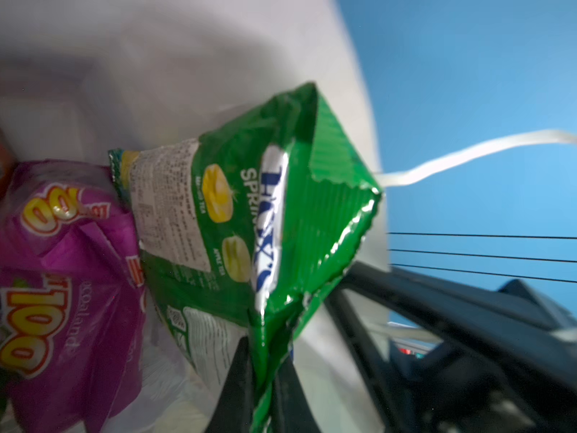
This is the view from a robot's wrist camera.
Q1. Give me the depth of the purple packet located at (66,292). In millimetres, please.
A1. Roughly 119 millimetres.

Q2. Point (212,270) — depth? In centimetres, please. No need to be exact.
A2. Roughly 9 centimetres.

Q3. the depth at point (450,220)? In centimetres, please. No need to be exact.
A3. Roughly 40 centimetres.

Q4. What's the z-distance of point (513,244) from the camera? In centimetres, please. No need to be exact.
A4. Roughly 38 centimetres.

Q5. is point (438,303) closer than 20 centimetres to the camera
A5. Yes.

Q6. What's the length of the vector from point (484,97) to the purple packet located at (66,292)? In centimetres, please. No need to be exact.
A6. Roughly 42 centimetres.

